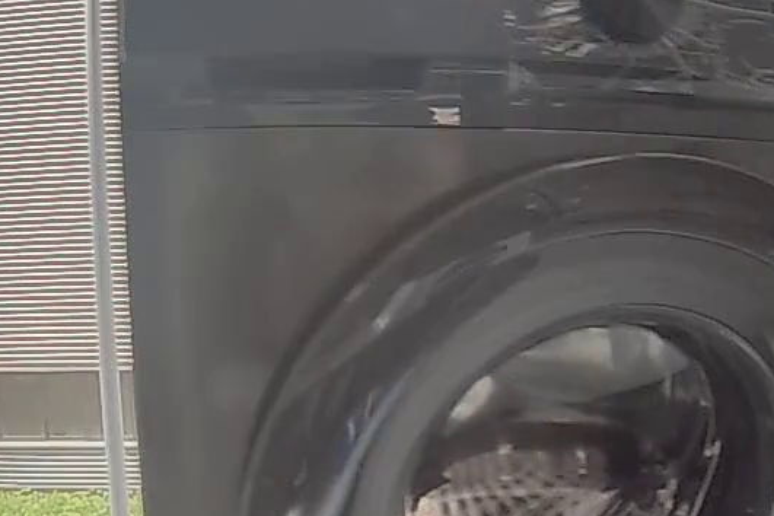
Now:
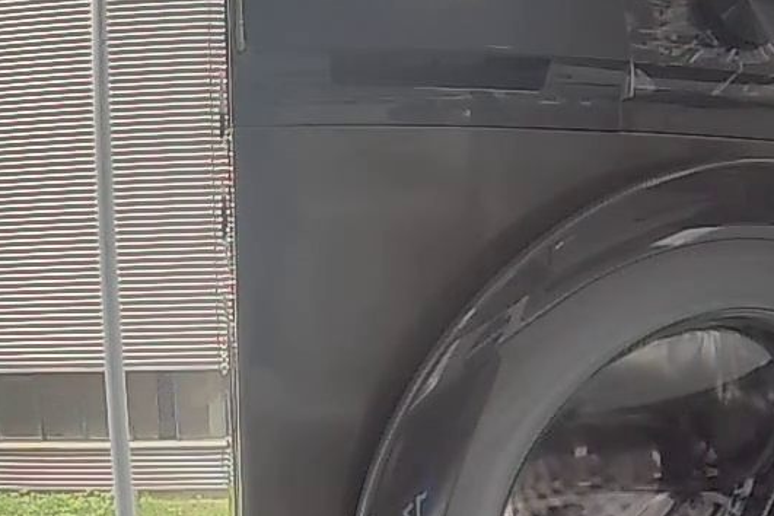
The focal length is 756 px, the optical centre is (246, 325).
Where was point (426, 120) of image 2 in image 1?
[310, 123]
